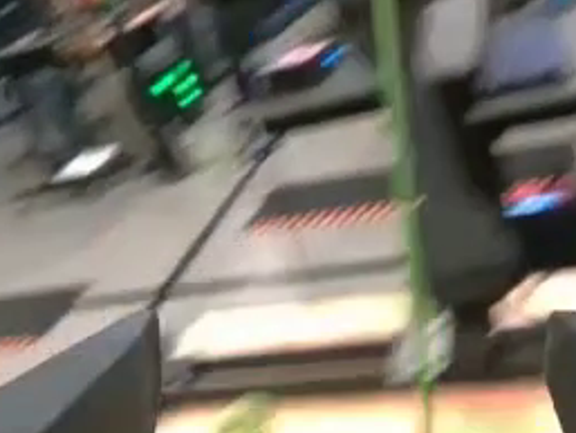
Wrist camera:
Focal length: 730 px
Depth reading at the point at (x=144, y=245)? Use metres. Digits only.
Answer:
3.57
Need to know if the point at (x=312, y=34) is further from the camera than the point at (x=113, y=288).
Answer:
No.
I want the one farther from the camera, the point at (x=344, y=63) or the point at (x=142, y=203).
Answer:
point at (x=142, y=203)
